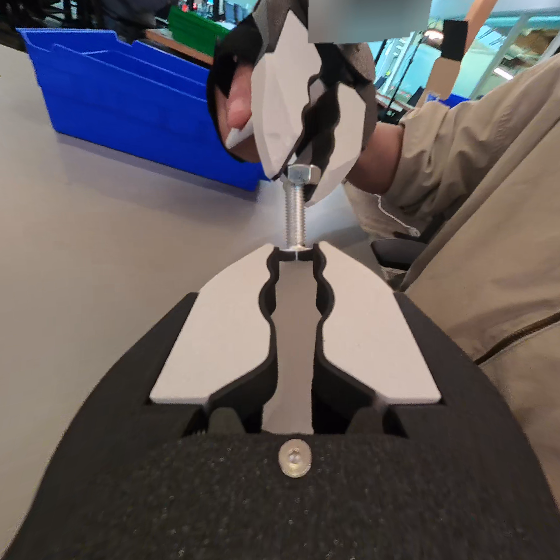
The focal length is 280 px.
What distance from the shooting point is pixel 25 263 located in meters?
0.223

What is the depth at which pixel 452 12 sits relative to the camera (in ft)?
13.054

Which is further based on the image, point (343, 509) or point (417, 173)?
point (417, 173)

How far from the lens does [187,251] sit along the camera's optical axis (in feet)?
0.939

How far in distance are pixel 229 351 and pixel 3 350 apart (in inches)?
7.15

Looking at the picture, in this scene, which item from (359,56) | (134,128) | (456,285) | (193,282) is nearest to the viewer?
(359,56)

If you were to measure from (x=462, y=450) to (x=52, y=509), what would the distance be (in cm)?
7.3

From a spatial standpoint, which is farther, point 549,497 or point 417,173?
point 417,173

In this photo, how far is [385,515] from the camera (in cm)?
4.4

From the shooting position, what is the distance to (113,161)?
36.3cm

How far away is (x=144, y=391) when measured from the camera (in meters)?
0.068

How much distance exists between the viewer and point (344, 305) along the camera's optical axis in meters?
0.088

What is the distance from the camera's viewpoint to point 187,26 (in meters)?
1.321

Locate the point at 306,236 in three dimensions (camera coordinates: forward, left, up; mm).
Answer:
(380, -40, 62)

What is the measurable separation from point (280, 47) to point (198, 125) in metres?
0.263

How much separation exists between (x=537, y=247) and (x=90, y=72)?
1.678 feet

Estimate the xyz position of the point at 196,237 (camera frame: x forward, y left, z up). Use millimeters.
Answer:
(306, 89, 48)

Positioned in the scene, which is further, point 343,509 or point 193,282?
point 193,282

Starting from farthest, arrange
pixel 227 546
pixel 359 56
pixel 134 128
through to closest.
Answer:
1. pixel 134 128
2. pixel 359 56
3. pixel 227 546

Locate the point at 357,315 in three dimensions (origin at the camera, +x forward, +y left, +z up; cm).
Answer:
(8.4, -2.4, -1.0)

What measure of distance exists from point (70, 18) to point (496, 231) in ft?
16.596

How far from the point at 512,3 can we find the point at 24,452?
599.4cm

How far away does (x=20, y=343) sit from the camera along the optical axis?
0.183 meters
